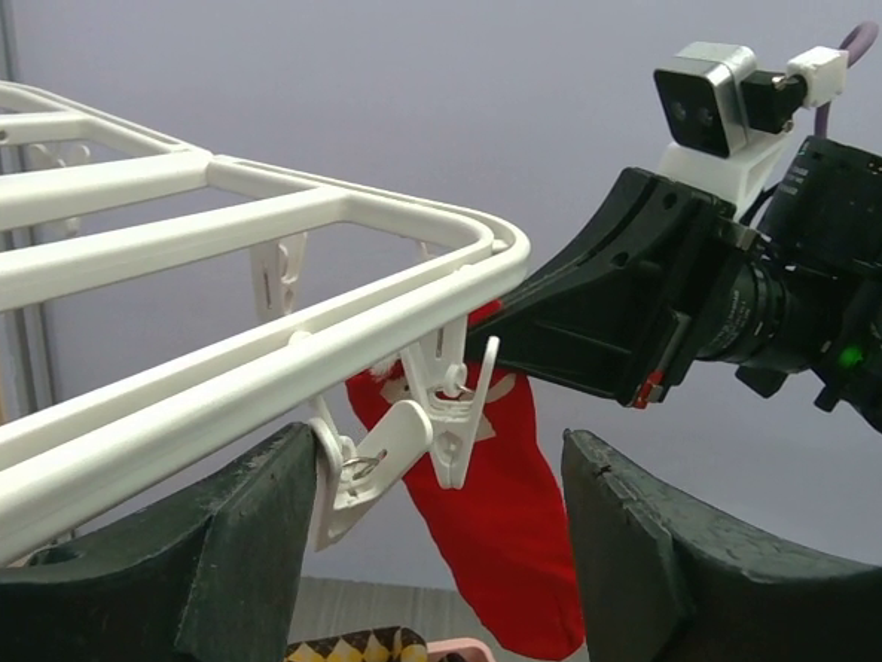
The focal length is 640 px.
**If a plate must go to the left of both the white clip at (284, 256) and the red sock at (499, 519) in the image, which one must it go beside, the white clip at (284, 256) or the red sock at (499, 519)?**
the white clip

**In this frame rotated by 180 degrees, is the red sock at (499, 519) to the right or left of the white clip at (284, 256)?**
left

